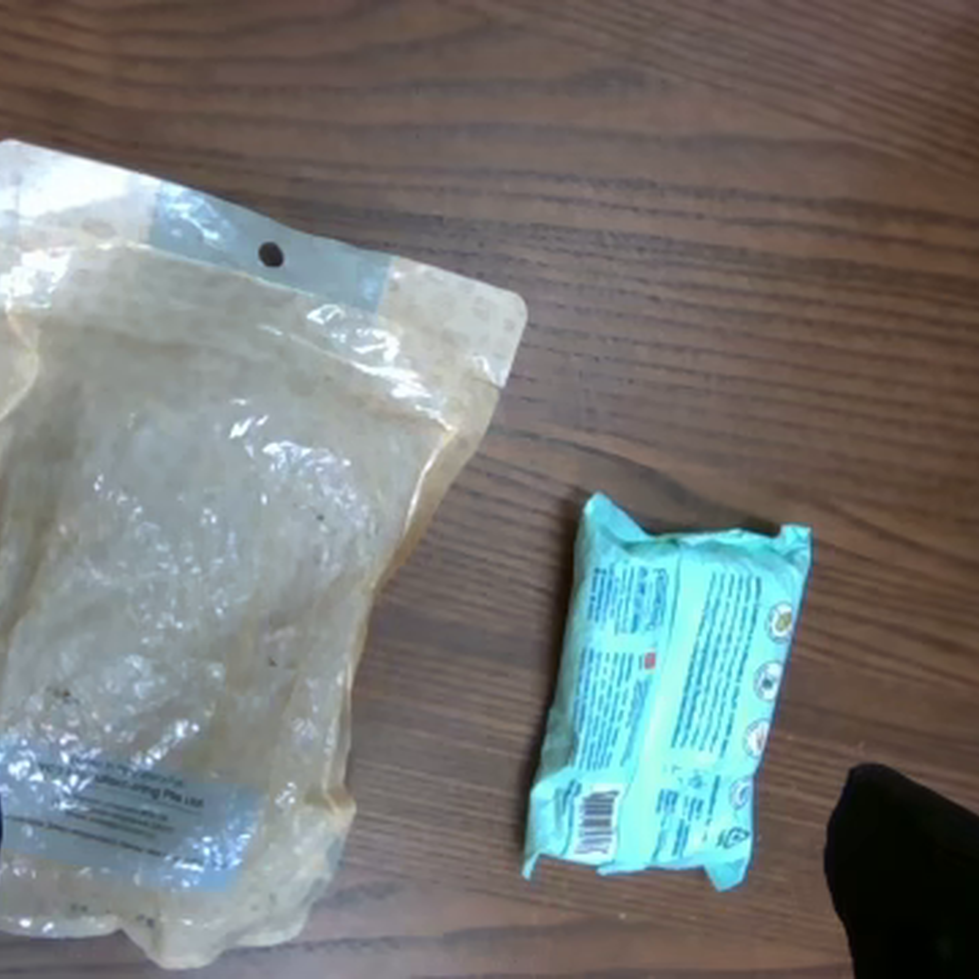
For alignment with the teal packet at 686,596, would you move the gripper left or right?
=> right
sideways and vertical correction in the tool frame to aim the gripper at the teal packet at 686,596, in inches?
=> 3.5 in right / 3.1 in down
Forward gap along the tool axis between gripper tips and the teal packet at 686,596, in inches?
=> about 6.4 in
